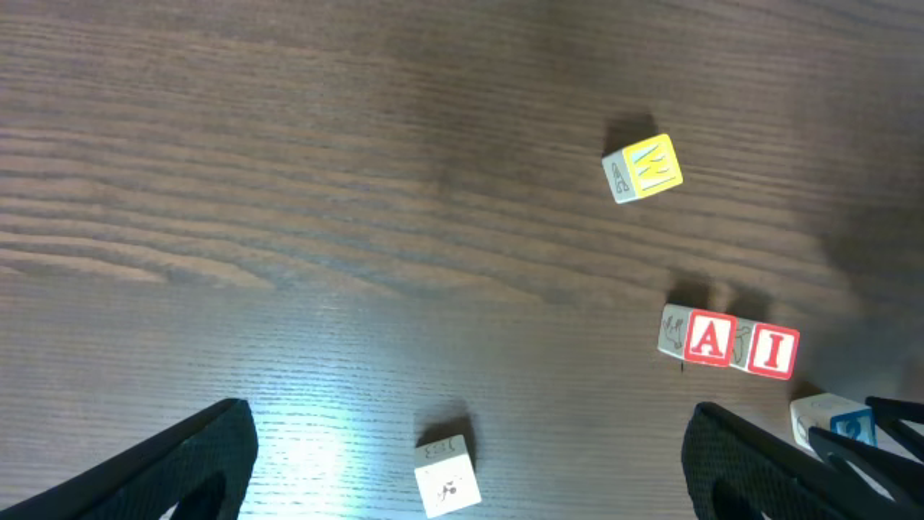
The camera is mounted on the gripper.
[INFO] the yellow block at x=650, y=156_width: 2.8 cm.
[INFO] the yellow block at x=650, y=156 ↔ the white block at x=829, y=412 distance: 19.3 cm.
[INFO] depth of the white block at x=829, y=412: 28.3 cm.
